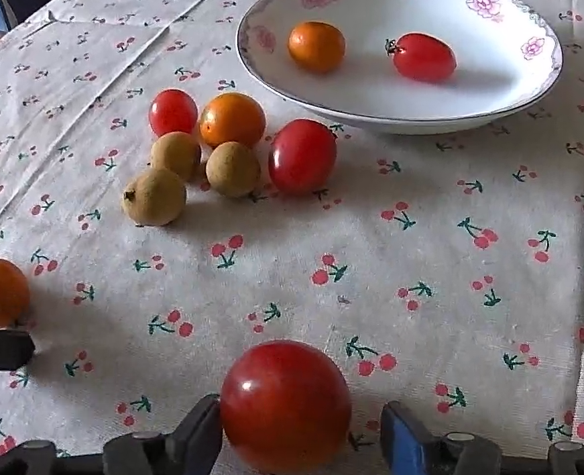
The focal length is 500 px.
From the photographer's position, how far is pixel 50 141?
0.926 ft

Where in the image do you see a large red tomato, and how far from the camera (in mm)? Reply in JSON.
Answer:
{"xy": [285, 404], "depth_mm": 118}

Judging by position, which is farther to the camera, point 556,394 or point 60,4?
point 60,4

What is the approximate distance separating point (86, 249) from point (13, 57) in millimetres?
255

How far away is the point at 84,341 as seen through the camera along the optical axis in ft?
0.645

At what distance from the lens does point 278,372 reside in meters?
0.122

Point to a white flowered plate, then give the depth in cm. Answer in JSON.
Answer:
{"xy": [397, 121], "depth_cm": 20.7}

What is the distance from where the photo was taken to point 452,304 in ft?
0.621

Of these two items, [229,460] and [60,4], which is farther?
[60,4]

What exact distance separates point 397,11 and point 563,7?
13.5 cm

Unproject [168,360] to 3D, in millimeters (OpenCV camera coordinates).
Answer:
(-49, 47, 188)

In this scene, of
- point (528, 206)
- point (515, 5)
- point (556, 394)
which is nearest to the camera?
point (556, 394)

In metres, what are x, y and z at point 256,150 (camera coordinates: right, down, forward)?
(-0.018, -0.045, 0.255)

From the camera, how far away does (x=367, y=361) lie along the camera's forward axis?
0.179 meters

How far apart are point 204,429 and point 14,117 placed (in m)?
0.292

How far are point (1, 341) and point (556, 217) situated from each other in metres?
0.248

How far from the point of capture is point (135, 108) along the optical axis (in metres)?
0.291

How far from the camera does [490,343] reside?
0.177m

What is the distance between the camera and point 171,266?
21.5cm
